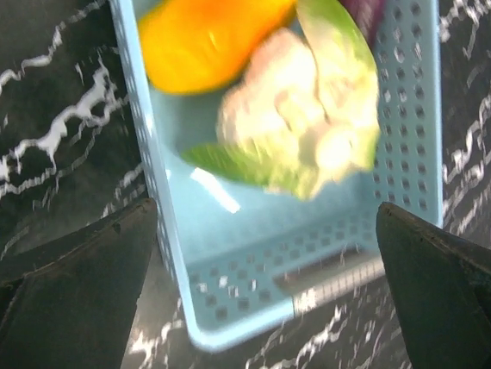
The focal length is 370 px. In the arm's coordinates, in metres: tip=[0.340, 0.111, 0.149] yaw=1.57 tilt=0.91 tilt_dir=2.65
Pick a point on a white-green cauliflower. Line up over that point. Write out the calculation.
White-green cauliflower: pixel (300, 119)
Going straight down, the gripper lands at: (169, 173)
Gap right in the image ≈ 0.053 m
Gap up in the image ≈ 0.037 m
Image right, in the arm's axes = (cos(yaw), sin(yaw)) = (cos(1.57), sin(1.57)) = (0.001, 1.000)
Image up, in the arm's axes = (-sin(yaw), cos(yaw)) = (-1.000, 0.001)
Move = gap right * image right + gap up * image up = 0.053 * (0.001, 1.000) + 0.037 * (-1.000, 0.001) = (-0.037, 0.053) m
Goal = tip + move = (0.340, 0.111) + (-0.037, 0.053) = (0.303, 0.164) m
Distance to move = sqrt((-0.037)^2 + 0.053^2) = 0.065 m
Lined up to begin with (within 0.02 m)? 0.065 >= 0.02, so no
